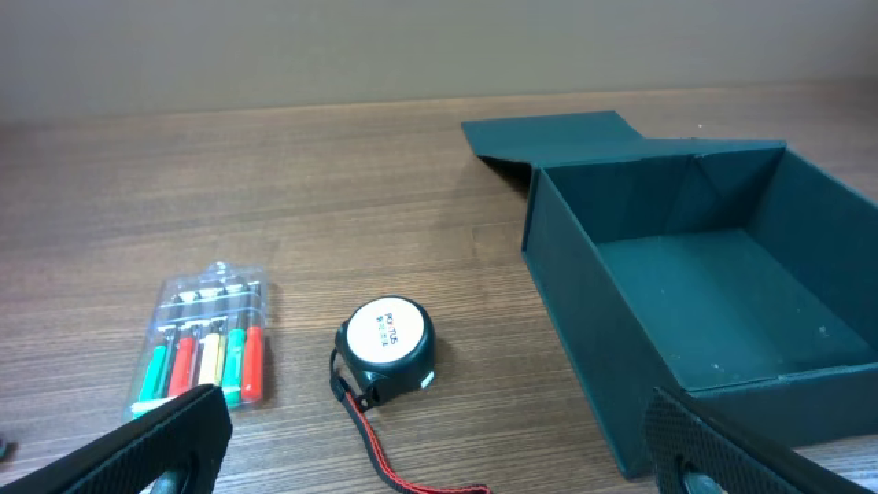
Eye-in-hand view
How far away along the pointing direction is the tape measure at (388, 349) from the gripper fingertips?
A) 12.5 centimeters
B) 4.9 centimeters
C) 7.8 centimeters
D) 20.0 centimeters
A) 12.5 centimeters
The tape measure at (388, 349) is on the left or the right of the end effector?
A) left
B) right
A) left
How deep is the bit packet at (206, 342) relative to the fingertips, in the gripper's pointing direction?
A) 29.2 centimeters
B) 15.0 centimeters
B) 15.0 centimeters
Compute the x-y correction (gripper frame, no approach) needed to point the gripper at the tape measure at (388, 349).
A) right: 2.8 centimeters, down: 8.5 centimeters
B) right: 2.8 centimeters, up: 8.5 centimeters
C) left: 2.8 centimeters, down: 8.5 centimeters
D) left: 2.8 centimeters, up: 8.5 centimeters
C) left: 2.8 centimeters, down: 8.5 centimeters
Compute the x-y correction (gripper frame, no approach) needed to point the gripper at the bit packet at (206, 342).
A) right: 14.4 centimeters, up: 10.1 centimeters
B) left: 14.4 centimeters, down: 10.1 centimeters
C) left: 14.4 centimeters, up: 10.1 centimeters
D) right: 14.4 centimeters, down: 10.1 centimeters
B) left: 14.4 centimeters, down: 10.1 centimeters
